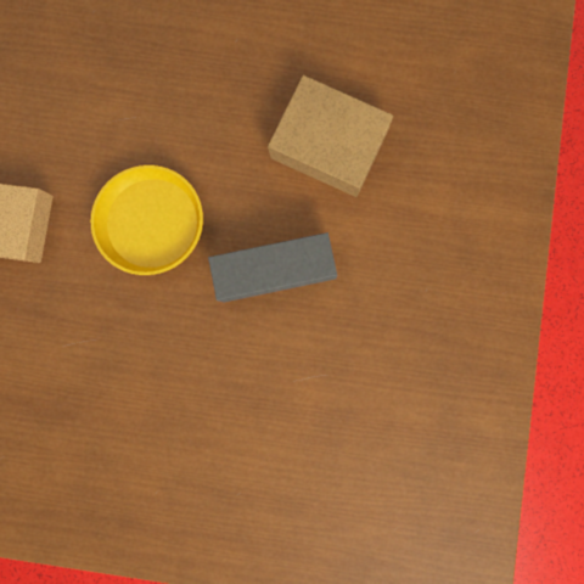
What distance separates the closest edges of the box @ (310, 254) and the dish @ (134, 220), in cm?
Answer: 2 centimetres
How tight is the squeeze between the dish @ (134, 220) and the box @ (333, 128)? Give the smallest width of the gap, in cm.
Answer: 8 centimetres
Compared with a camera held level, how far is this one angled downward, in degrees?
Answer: 84 deg
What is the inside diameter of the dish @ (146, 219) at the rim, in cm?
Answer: 10 centimetres
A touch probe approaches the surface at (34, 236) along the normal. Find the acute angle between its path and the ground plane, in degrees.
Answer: 1 deg
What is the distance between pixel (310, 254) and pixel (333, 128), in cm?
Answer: 12 centimetres
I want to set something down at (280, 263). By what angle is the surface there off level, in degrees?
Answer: 0 deg
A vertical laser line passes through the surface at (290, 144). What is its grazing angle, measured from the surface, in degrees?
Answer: 90 deg
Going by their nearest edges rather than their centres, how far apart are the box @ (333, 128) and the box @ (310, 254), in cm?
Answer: 5 centimetres
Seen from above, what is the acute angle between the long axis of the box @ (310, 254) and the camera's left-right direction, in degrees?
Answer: 12 deg
